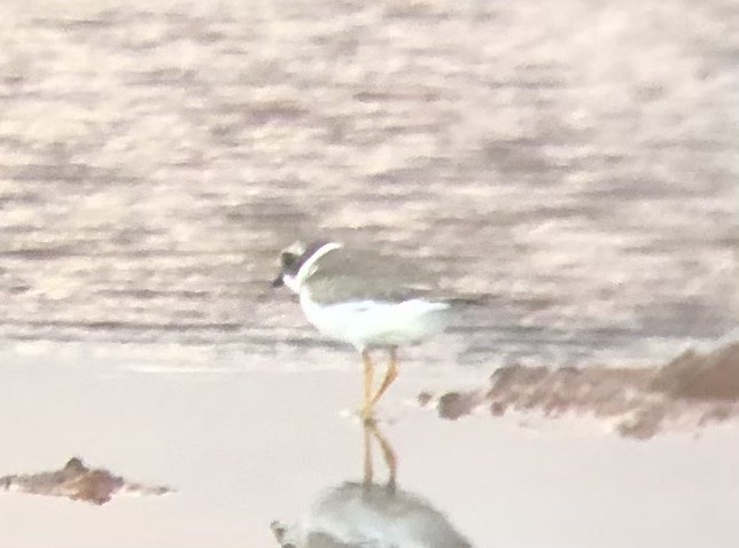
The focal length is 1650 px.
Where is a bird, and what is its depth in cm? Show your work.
Location: (366, 303)
Edge pixels: (281, 252), (428, 337)
Span in the image = sqrt((428 - 281)^2 + (337 - 252)^2) = 170 px
Physical span: about 13.0 cm
Depth = focal length * physical span / span in the image = 1650 * 13.0 / 170 = 126.2 cm
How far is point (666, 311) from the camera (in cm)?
137.5
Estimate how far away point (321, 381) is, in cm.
135.3
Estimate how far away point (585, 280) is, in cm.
137.5
